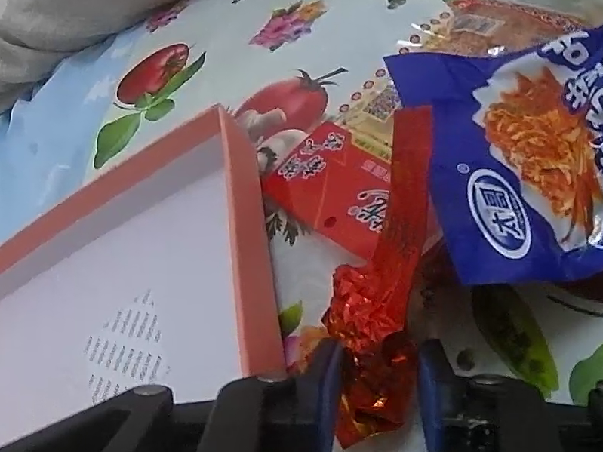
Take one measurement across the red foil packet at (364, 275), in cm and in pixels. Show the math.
Real size ≈ 2.4 cm
Endpoints: (333, 273), (414, 279)
Apparent size = √((414 - 333)² + (279 - 273)²) = 81 px
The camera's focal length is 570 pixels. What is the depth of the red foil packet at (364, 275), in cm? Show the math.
Depth = focal length × real size / apparent size = 570 × 2.4 / 81 = 16.9 cm
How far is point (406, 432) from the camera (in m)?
0.175
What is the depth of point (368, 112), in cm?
27.2
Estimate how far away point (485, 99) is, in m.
0.185
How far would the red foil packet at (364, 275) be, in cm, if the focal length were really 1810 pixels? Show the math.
Depth = focal length × real size / apparent size = 1810 × 2.4 / 81 = 53.6 cm
